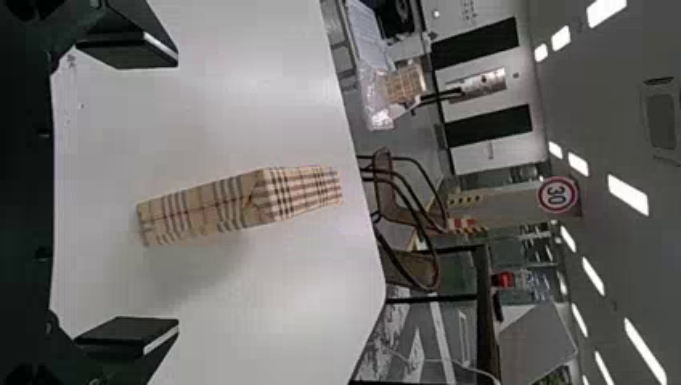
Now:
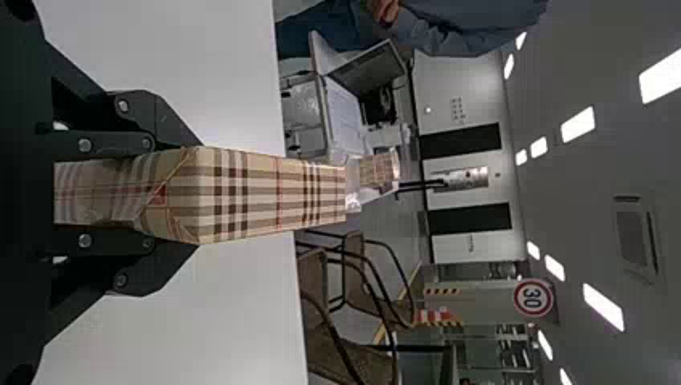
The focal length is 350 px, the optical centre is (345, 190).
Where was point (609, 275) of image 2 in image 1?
[635, 163]
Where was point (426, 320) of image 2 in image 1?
[453, 227]
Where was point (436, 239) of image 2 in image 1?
[455, 151]
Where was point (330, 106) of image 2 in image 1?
[352, 24]
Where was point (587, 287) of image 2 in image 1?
[611, 178]
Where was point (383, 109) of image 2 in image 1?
[400, 19]
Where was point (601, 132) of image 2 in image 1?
[632, 10]
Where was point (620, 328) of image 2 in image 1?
[645, 212]
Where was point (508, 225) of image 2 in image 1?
[528, 127]
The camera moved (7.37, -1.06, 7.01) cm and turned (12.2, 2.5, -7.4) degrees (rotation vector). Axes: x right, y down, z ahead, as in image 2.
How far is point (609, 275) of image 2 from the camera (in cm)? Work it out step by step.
Match in image 1: (635, 163)
Lens distortion: small
Without the rotation = (635, 163) rotated by (-12.2, -2.5, 7.4) degrees = (611, 274)
Disparity in x = 611 - 609 = 2 px, too small to triangulate
Depth by eye: about 410.3 cm
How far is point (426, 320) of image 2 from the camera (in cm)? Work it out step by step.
Match in image 1: (453, 227)
Lens distortion: small
Without the rotation = (453, 227) rotated by (-12.2, -2.5, 7.4) degrees = (431, 318)
Disparity in x = 431 - 426 = 5 px, too small to triangulate
Depth by eye: about 449.8 cm
